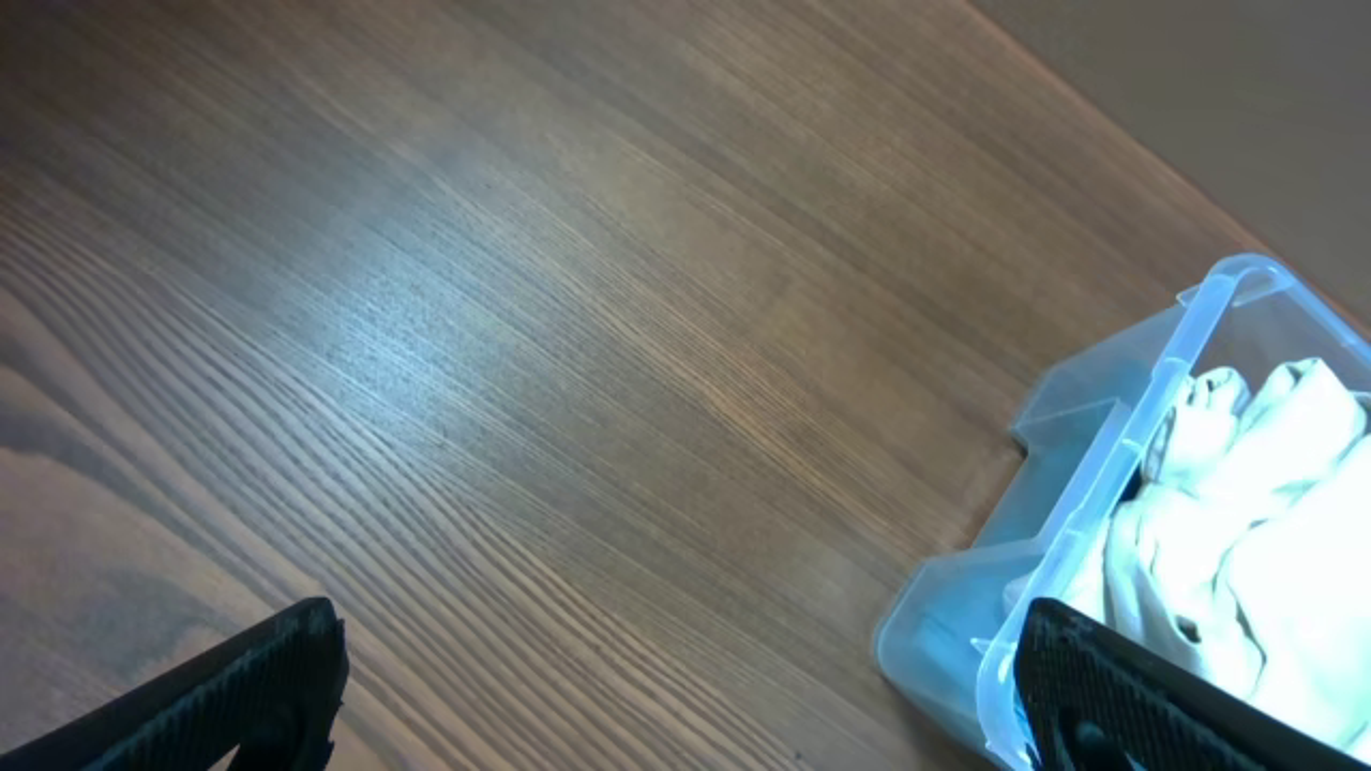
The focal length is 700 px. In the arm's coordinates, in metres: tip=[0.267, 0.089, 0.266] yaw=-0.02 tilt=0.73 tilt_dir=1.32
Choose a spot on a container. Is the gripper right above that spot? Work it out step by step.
Container: pixel (1249, 322)
Where the gripper would land: (569, 583)
Error right in the image ≈ 0.328 m
Error up in the image ≈ 0.134 m
Image right, in the arm's axes = (cos(yaw), sin(yaw)) = (cos(-0.02), sin(-0.02)) = (1.000, -0.020)
Image up, in the arm's axes = (-sin(yaw), cos(yaw)) = (0.020, 1.000)
Move = error right × image right + error up × image up = 0.328 × (1.000, -0.020) + 0.134 × (0.020, 1.000) = (0.331, 0.127) m
New position = tip + move = (0.267, 0.089) + (0.331, 0.127) = (0.598, 0.216) m
Length of the move = √(0.331² + 0.127²) = 0.355 m
Lined up (within 0.02 m)? 0.355 ≥ 0.02, so no
